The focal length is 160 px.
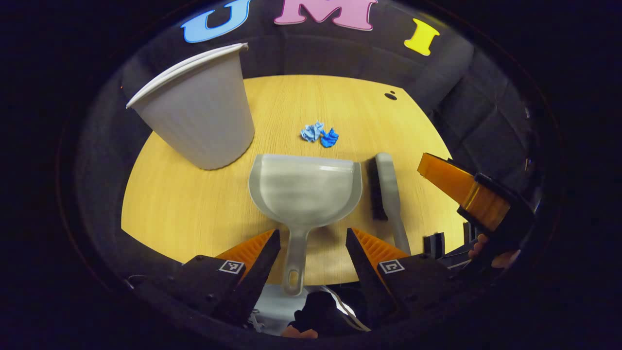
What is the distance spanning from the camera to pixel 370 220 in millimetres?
263

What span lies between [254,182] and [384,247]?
0.23 metres

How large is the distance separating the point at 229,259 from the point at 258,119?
0.39 m

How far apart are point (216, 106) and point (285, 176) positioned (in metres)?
0.18

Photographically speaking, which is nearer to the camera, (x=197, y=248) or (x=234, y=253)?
(x=234, y=253)

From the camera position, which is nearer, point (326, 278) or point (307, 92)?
point (326, 278)

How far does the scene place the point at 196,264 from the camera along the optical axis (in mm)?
63

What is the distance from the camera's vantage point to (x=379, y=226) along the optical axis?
25.7cm

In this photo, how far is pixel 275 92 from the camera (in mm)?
440

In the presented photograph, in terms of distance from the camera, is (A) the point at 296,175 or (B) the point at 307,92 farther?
(B) the point at 307,92

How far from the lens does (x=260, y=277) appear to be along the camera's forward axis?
0.281 ft

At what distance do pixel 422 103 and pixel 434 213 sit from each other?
0.71 m

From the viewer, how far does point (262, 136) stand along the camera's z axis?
34.4cm

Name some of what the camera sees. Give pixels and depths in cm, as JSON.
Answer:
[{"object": "tall grey garbage bin", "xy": [197, 113], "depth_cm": 14.8}, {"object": "small grey broom", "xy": [387, 197], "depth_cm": 24.8}, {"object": "grey dustpan", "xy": [305, 191], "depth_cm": 27.2}]

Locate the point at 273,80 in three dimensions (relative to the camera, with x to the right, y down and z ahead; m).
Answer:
(-0.146, -0.433, 0.484)

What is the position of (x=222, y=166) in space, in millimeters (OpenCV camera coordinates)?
(-183, -28, 284)

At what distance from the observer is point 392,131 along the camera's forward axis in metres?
0.39

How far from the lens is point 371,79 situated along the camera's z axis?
1.679 ft
